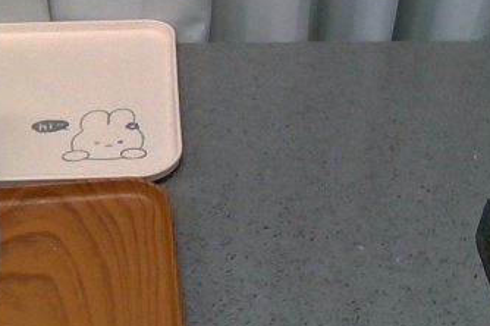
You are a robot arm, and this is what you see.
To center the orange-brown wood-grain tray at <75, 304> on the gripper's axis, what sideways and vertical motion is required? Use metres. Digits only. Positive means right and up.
-0.071, -0.221

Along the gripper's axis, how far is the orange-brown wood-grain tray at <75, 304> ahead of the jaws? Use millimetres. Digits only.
160

